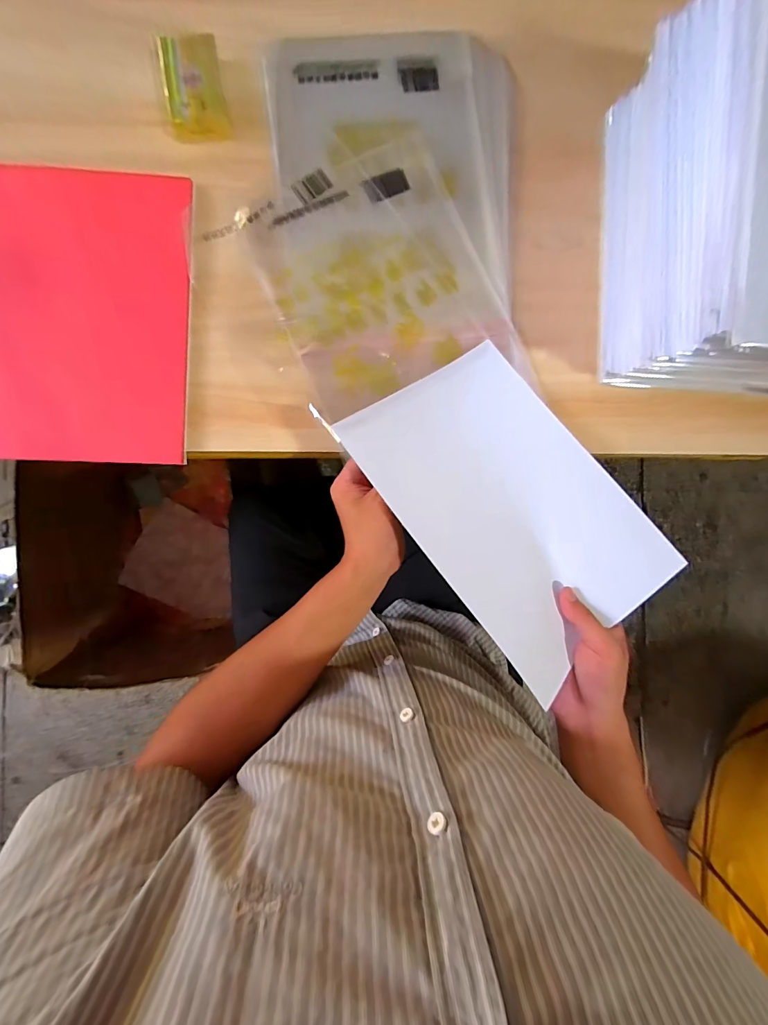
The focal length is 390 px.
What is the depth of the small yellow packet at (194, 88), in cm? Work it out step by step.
Edge pixels: (184, 35), (203, 142)
Real span ≈ 11.1 cm
Span in the image = √((203 - 184)² + (142 - 35)²) = 109 px
Distance from the camera = focal length · real span / span in the image = 390 · 11.1 / 109 = 39.7 cm
